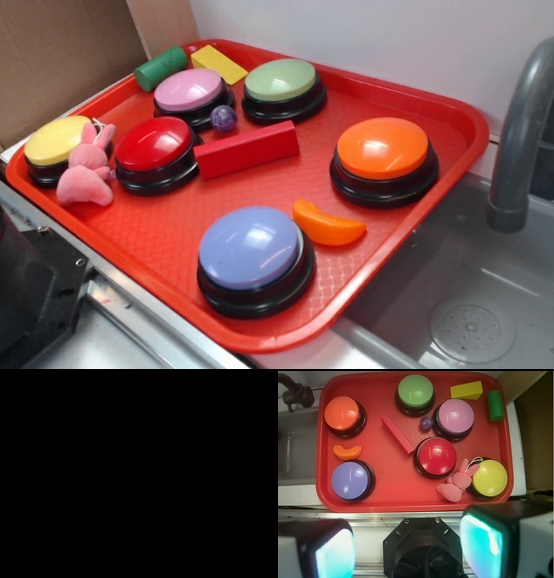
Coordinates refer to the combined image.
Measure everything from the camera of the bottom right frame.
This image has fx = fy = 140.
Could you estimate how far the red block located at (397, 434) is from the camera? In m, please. 0.280 metres.
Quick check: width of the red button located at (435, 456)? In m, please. 0.081 metres.
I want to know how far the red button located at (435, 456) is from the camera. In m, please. 0.267 metres.
